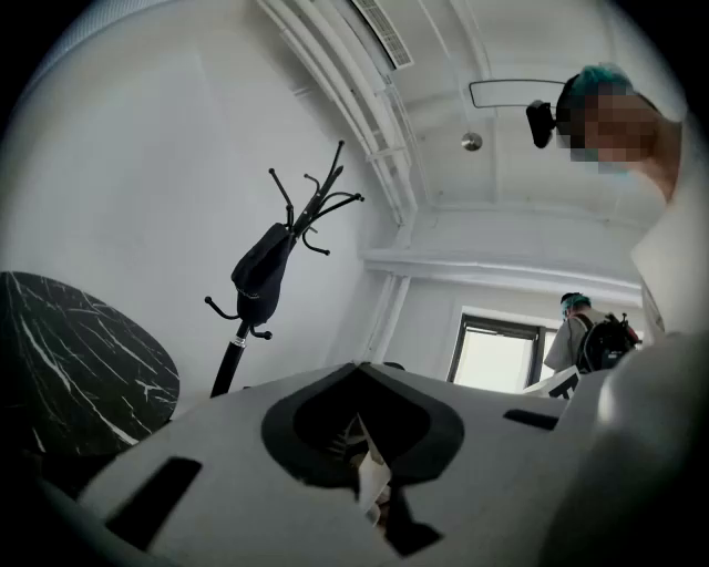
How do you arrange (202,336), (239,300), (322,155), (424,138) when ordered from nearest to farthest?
(239,300)
(202,336)
(322,155)
(424,138)

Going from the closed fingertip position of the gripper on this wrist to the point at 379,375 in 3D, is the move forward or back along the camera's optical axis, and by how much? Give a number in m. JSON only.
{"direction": "back", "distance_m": 0.021}

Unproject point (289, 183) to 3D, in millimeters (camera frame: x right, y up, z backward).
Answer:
(-485, 736, -1088)

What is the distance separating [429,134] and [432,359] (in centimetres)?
245.4

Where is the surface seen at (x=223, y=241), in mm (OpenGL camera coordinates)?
(-767, 235, -812)

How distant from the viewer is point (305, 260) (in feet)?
4.29

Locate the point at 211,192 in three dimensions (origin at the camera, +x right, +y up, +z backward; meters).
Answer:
(-0.811, 0.509, -0.699)

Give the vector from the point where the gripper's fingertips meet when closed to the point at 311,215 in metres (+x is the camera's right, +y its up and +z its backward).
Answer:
(-0.155, 0.281, -0.427)

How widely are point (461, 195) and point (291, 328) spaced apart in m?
2.65

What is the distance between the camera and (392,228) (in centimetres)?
218.8

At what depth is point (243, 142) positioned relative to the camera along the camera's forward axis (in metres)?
0.76

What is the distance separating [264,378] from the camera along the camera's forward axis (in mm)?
1093

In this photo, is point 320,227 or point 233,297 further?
point 320,227

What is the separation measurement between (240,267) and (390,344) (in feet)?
5.31

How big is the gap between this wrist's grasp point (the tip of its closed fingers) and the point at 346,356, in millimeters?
1737

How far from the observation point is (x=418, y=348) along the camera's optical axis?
1554mm

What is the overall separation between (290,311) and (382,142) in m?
1.77

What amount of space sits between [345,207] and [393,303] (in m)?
1.14

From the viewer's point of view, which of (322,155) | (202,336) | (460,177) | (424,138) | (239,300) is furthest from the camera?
(460,177)

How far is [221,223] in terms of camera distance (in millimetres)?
785

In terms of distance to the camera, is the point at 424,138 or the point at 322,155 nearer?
the point at 322,155

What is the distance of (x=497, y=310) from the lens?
1.41m

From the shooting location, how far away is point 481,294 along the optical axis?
1.54 metres

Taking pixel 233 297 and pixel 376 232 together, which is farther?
pixel 376 232

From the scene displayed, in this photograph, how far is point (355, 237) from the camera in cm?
177.6

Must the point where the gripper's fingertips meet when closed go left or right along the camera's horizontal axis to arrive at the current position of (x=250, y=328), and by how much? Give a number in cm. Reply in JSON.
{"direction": "left", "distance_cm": 29.7}

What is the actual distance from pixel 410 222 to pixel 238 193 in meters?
1.77
